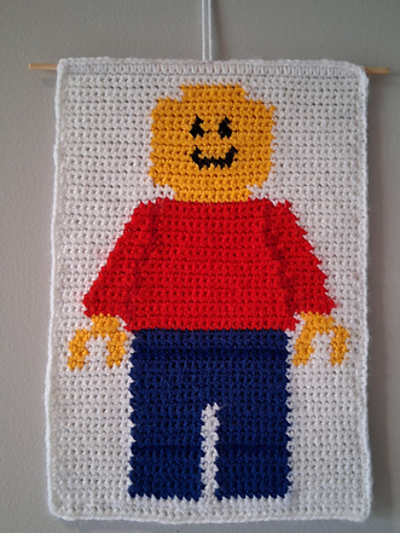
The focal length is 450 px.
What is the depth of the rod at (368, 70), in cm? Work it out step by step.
Opposite edges: (28, 65), (389, 72)
Physical size ≈ 31.9 cm
Size in pixels = √((389 − 28)² + (72 − 65)²) = 361 px
Depth = focal length × physical size / size in pixels = 450 × 31.9 / 361 = 39.8 cm
